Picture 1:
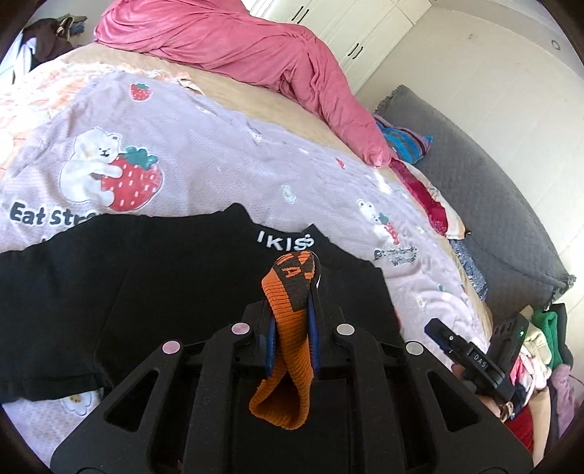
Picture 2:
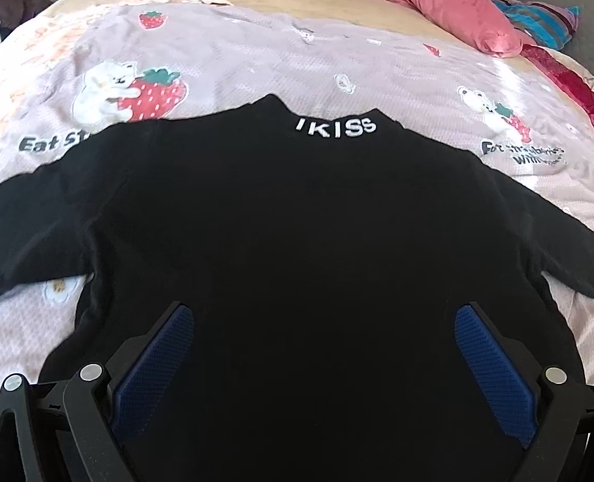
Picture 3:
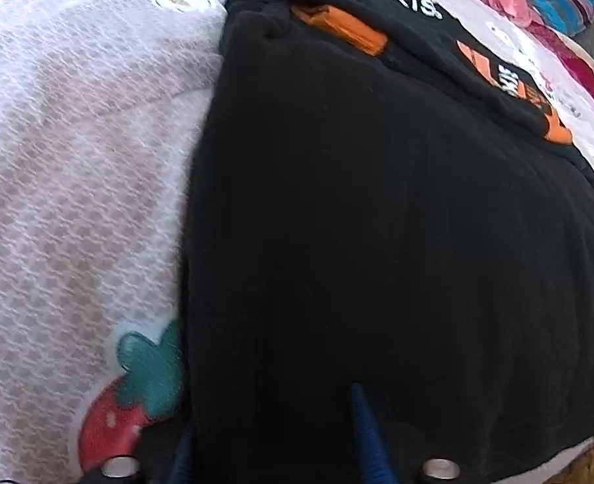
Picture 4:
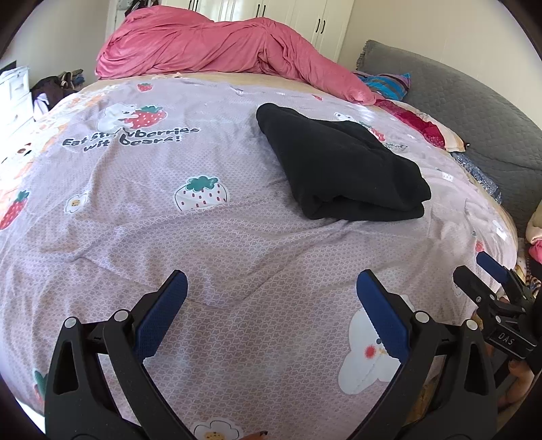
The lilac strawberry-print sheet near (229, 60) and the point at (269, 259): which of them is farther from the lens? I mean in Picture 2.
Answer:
The lilac strawberry-print sheet near (229, 60).
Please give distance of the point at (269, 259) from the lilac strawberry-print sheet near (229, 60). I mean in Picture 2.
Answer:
32.3 centimeters.
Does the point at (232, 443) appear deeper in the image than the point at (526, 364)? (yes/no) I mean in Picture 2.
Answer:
Yes.
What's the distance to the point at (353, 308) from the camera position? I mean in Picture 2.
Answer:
22.0 centimeters.
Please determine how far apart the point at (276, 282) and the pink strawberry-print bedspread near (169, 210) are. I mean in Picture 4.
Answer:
12.2 centimeters.
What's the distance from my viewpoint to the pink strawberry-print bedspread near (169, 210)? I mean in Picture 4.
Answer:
18.6 centimeters.
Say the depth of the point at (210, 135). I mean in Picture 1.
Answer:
37.3 centimeters.
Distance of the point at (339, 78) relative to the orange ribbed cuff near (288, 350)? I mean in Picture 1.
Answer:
127.0 centimeters.
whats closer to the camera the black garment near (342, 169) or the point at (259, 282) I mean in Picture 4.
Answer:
The point at (259, 282).
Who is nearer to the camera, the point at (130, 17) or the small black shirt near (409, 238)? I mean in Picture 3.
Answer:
The small black shirt near (409, 238).
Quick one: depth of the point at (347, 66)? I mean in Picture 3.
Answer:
15.8 centimeters.
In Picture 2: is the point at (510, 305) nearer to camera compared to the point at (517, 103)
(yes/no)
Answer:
Yes.
